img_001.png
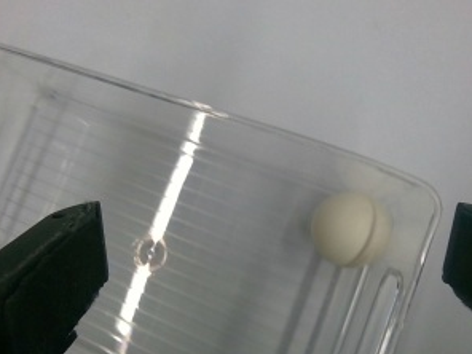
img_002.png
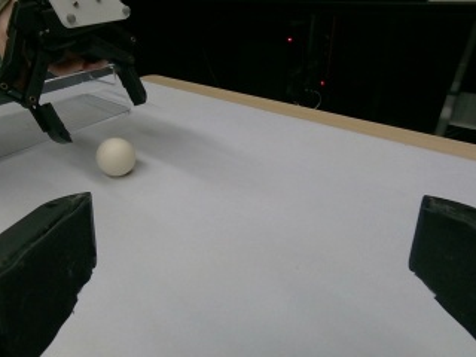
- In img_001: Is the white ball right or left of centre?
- right
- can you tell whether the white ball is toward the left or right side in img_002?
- left
